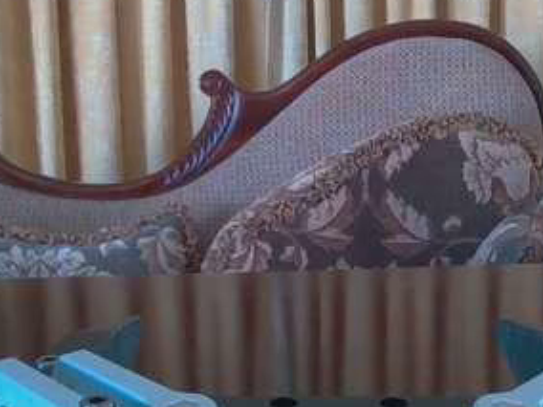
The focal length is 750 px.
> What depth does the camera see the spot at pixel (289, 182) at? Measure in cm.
159.6 centimetres.
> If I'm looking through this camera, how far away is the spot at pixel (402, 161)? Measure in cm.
151.5 centimetres.
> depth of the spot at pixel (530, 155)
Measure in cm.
155.5 centimetres.
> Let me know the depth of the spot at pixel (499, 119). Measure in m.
1.682 metres.
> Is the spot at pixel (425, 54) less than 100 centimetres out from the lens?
No.
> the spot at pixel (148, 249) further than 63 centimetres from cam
Yes.
